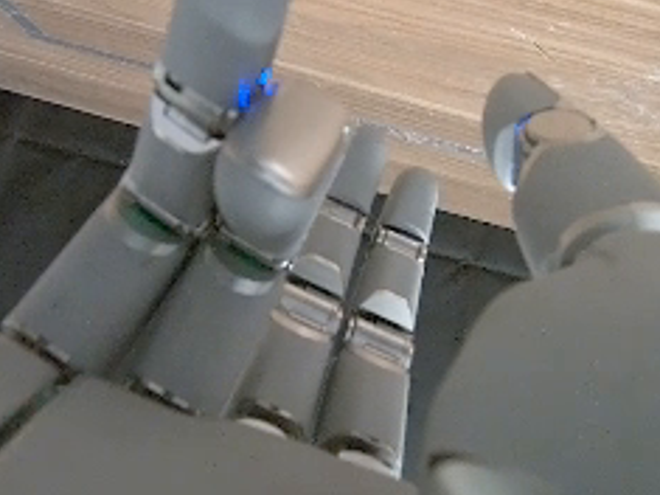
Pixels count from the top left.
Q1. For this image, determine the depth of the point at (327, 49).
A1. 0.398m

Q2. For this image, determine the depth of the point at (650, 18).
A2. 0.277m

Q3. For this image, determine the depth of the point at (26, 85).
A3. 0.723m

